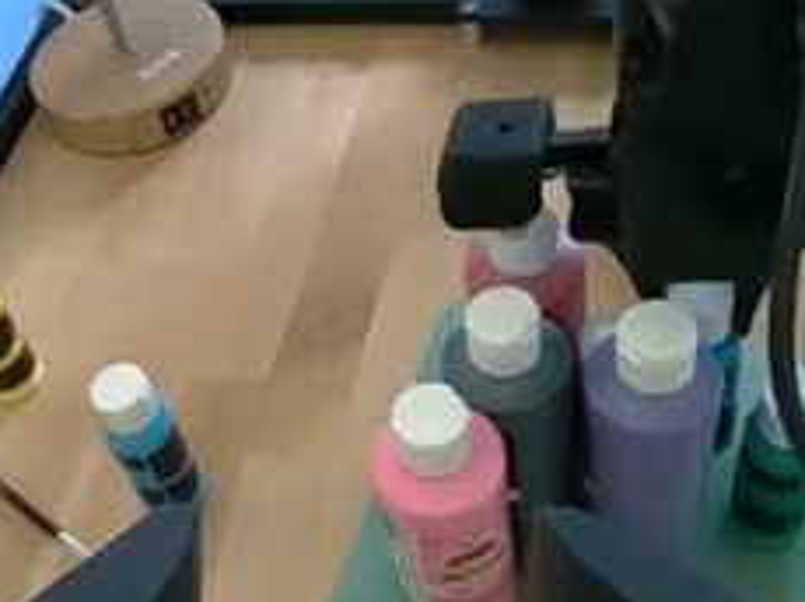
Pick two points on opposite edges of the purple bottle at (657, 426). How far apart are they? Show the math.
True size ≈ 4.3 cm
Edges: (589, 416), (710, 434)
Size in pixels = √((710 − 589)² + (434 − 416)²) = 122 px
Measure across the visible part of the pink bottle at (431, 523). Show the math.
True size ≈ 4.4 cm
Edges: (389, 527), (508, 517)
Size in pixels = √((508 − 389)² + (527 − 517)²) = 119 px
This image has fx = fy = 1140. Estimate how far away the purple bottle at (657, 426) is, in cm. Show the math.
Distance = focal length × true size ÷ size in pixels = 1140 × 4.3 ÷ 122 = 40.2 cm
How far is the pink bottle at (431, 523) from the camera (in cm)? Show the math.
Distance = focal length × true size ÷ size in pixels = 1140 × 4.4 ÷ 119 = 42.2 cm
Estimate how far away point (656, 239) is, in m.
0.352
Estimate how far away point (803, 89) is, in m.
0.288
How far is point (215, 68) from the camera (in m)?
0.769
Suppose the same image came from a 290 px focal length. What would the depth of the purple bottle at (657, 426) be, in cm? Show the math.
Distance = focal length × true size ÷ size in pixels = 290 × 4.3 ÷ 122 = 10.2 cm
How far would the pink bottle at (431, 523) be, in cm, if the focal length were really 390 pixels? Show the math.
Distance = focal length × true size ÷ size in pixels = 390 × 4.4 ÷ 119 = 14.4 cm
